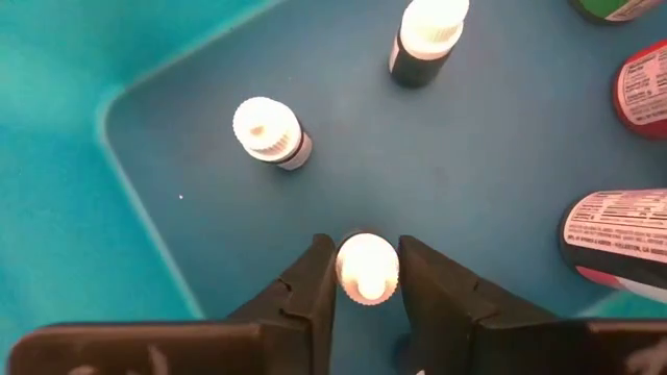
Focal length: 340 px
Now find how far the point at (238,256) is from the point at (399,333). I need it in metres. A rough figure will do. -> 0.07
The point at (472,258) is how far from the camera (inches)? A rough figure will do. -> 5
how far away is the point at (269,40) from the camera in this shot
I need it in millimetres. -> 132
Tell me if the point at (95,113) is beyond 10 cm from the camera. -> Yes.
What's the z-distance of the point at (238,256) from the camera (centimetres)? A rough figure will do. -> 13
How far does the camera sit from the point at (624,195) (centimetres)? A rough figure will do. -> 11
